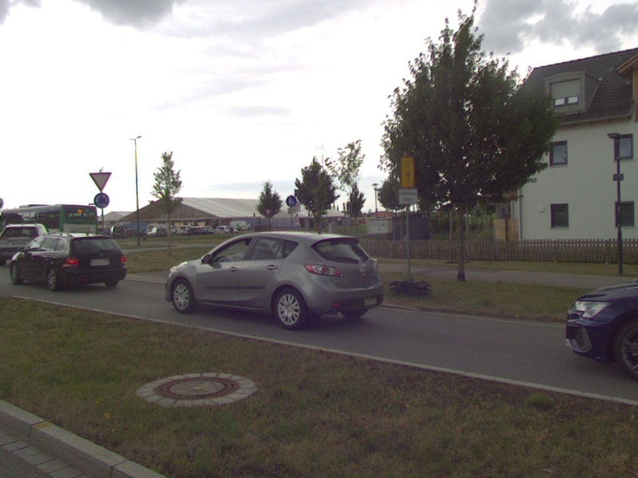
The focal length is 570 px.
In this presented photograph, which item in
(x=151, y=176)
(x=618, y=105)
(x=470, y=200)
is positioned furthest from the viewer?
(x=151, y=176)

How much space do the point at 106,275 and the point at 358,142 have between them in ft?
95.2

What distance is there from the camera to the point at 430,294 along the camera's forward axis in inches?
473

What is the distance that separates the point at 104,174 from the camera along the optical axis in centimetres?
2128

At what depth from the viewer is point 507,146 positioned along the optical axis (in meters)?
14.8

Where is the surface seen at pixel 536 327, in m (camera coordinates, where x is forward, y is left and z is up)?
(8.83, -3.28, -1.29)

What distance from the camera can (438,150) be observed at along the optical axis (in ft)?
45.1

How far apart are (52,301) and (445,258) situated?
61.3 ft

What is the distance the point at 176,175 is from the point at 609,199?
20.9 metres

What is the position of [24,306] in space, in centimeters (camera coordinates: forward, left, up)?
(1082, 570, -128)

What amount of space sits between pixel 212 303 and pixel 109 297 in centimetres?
466

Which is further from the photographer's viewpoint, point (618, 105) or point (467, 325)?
point (618, 105)

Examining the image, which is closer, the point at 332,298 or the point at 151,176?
the point at 332,298

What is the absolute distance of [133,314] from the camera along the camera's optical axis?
34.1 feet

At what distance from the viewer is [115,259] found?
14041 mm

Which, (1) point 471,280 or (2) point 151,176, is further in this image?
(2) point 151,176

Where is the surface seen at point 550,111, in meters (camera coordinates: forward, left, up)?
(13.69, -5.45, 2.93)

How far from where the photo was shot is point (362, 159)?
40231 millimetres

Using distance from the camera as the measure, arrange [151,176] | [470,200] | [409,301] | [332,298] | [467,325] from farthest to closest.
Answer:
1. [151,176]
2. [470,200]
3. [409,301]
4. [467,325]
5. [332,298]

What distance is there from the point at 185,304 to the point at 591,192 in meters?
22.4

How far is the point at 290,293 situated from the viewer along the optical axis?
8.71m

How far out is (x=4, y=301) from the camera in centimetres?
1192

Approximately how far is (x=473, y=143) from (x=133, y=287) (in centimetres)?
978
